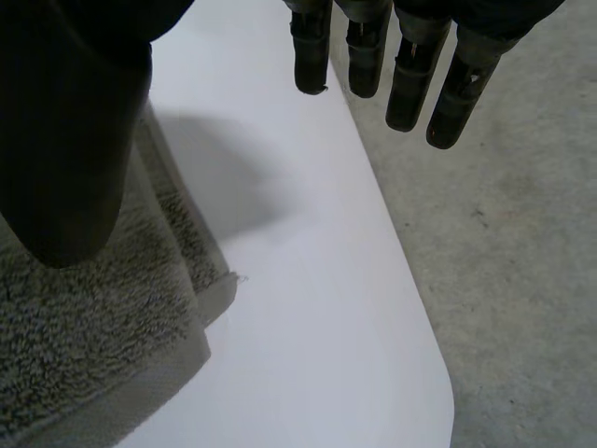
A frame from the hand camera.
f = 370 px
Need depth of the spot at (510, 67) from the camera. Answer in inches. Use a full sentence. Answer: Measured from the camera, the spot at (510, 67) is 16.3 inches away.
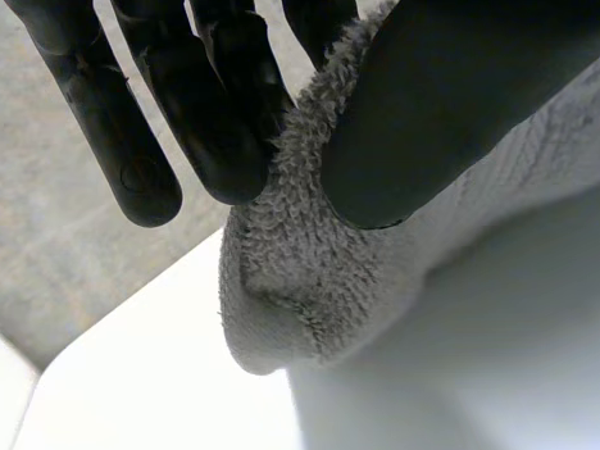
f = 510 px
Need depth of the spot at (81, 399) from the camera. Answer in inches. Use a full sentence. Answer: Measured from the camera, the spot at (81, 399) is 19.4 inches away.
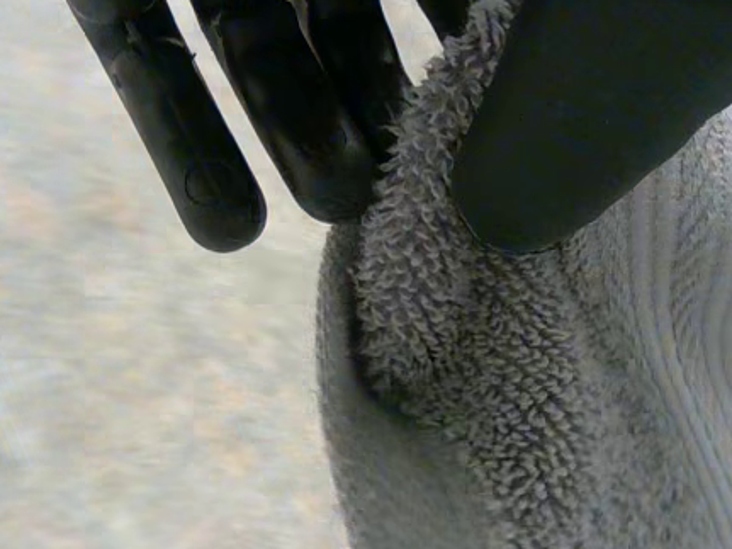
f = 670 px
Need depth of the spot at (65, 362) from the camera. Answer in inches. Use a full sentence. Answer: Measured from the camera, the spot at (65, 362) is 23.7 inches away.
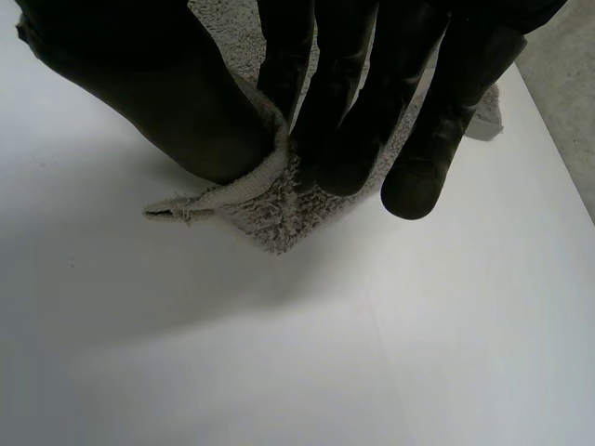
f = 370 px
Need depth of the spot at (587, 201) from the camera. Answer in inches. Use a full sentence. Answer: Measured from the camera, the spot at (587, 201) is 21.7 inches away.
